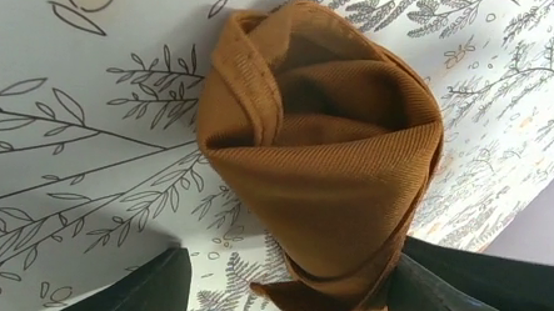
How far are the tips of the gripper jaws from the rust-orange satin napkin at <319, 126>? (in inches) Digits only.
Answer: 2.1
